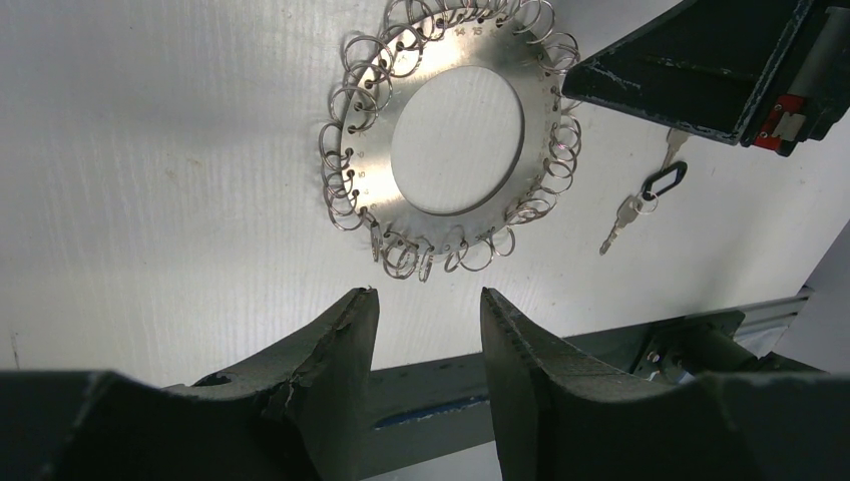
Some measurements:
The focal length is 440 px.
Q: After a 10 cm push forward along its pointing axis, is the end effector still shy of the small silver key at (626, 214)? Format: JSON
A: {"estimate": true}
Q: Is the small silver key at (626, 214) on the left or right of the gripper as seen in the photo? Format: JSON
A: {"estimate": "right"}
